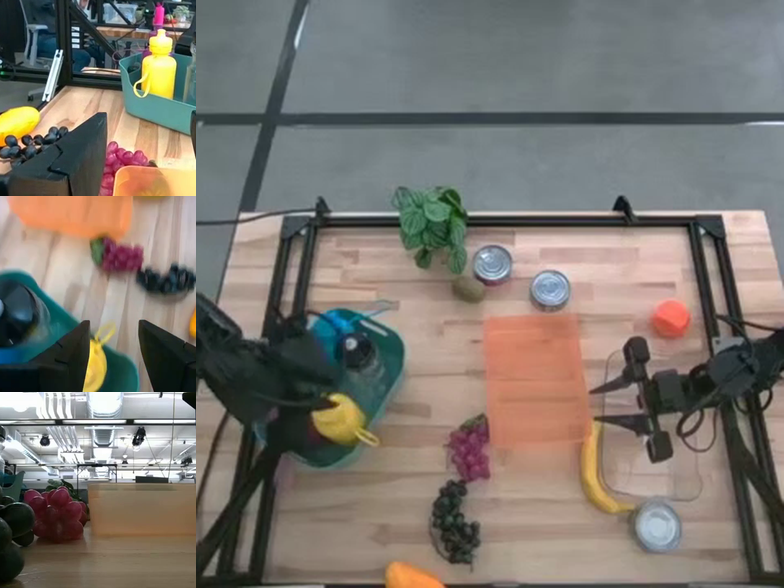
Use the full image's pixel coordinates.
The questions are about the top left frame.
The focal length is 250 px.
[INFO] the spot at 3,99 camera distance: 2.621 m.
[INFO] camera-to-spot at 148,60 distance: 0.492 m.
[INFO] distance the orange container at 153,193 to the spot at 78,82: 0.468 m.
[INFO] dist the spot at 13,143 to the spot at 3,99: 2.354 m.
